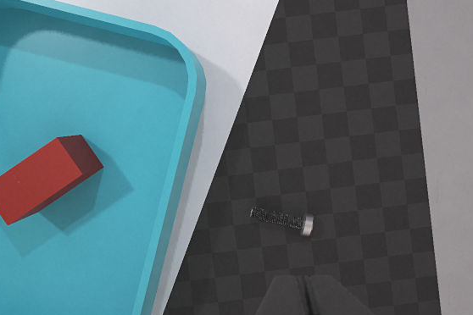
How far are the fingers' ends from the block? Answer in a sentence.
The distance separating the block from the fingertips is 188 millimetres.
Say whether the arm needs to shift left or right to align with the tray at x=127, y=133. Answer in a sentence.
Relative to the gripper, the tray is on the left.
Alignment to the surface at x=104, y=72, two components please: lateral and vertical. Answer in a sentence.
Lining the jaws up with the surface at x=104, y=72 requires a translation of 124 millimetres left and 90 millimetres up.
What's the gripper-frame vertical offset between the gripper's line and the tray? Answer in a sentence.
In the wrist view, the vertical jog that puts the tool tip in line with the tray is 48 millimetres up.
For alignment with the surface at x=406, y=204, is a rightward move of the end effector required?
Yes.
